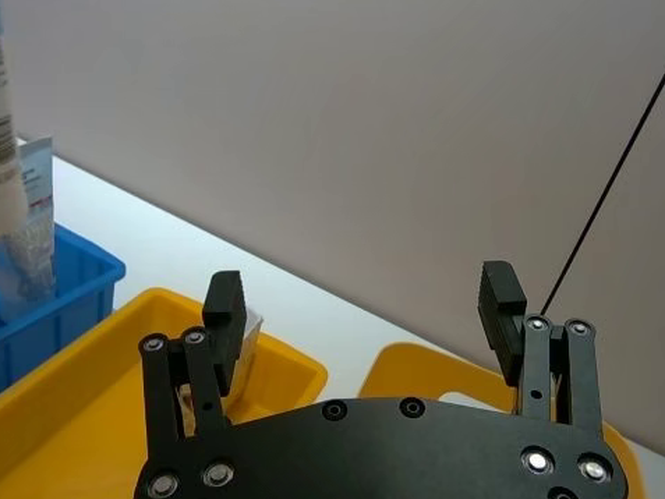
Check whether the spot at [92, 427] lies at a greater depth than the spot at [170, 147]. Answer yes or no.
No
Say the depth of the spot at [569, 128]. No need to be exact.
47 centimetres
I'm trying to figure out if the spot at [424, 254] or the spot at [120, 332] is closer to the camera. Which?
The spot at [120, 332]
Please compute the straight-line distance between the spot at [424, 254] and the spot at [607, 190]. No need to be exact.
19 centimetres
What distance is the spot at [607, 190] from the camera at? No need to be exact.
48 centimetres
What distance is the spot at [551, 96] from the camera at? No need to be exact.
46 centimetres
